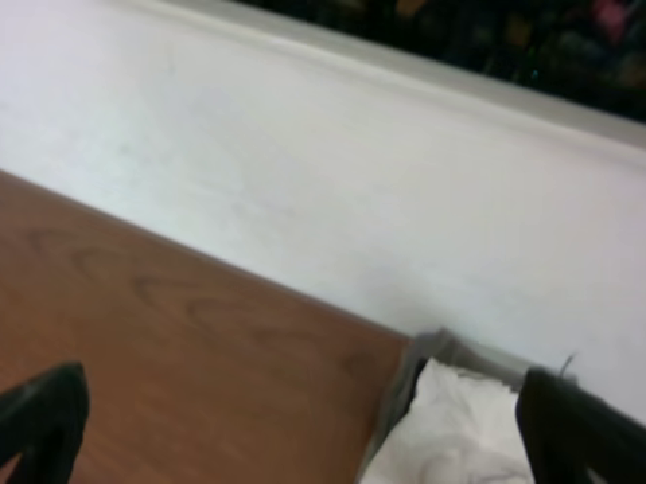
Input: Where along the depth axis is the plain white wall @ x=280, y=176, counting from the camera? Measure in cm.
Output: 58.6
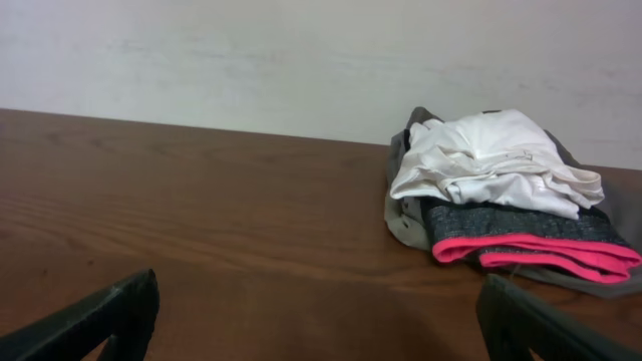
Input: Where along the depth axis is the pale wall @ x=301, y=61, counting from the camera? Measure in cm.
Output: 56.1
